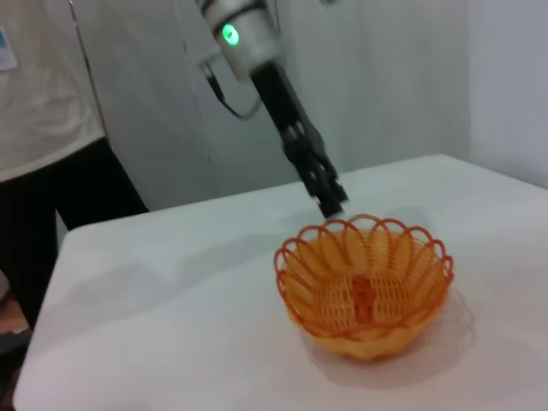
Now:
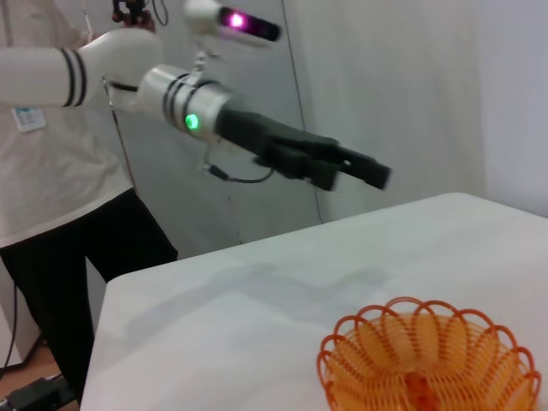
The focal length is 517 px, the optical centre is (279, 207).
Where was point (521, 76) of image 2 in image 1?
[515, 29]
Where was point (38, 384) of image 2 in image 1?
[6, 336]
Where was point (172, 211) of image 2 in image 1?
[147, 165]
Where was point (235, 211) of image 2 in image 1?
[212, 167]
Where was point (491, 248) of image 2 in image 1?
[473, 209]
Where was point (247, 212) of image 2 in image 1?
[225, 170]
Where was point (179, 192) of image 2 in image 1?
[155, 146]
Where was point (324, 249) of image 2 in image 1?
[301, 205]
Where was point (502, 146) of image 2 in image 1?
[490, 104]
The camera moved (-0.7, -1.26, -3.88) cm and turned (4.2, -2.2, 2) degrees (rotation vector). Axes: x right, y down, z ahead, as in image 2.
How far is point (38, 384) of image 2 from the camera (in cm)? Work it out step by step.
Match in image 1: (6, 336)
Lens distortion: small
Without the rotation = (6, 336) rotated by (-4.2, 2.2, -2) degrees = (31, 383)
Disparity in x = 31 - 38 = -7 px, too small to triangulate
Depth: about 169.3 cm
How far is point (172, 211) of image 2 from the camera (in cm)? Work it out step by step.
Match in image 1: (147, 165)
Lens distortion: small
Without the rotation = (147, 165) rotated by (-4.2, 2.2, -2) degrees = (168, 207)
Disparity in x = 168 - 172 = -4 px, too small to triangulate
Depth: about 215.1 cm
